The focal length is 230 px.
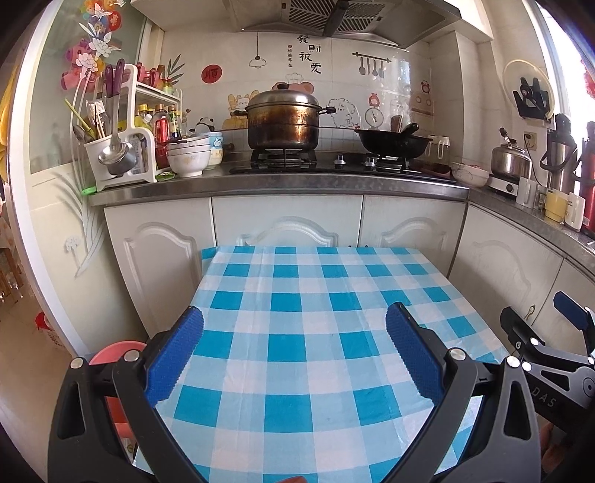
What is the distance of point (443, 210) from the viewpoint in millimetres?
624

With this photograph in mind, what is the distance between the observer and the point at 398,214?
622 mm

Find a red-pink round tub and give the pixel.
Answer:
(111,352)

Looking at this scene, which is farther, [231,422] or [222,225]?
[222,225]

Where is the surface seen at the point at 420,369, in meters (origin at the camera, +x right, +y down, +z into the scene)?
(0.051, 0.052, 0.071)

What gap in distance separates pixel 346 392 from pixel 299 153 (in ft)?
2.30

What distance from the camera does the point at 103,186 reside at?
1.653 ft

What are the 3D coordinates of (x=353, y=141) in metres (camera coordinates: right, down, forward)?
(0.291, -0.496, 1.012)

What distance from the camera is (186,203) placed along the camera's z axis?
56.6 cm

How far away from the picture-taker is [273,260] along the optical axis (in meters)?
0.56

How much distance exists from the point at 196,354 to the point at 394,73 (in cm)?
136.6

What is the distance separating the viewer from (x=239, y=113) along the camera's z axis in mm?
726

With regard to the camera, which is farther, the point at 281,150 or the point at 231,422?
the point at 281,150

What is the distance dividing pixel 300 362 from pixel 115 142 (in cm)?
66.1

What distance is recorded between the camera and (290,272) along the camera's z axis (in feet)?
1.68

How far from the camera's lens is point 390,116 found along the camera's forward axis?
959 millimetres

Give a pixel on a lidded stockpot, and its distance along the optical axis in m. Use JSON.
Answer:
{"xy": [283, 119], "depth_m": 0.632}

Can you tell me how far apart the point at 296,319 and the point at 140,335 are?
0.88 metres

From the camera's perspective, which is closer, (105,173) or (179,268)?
(105,173)
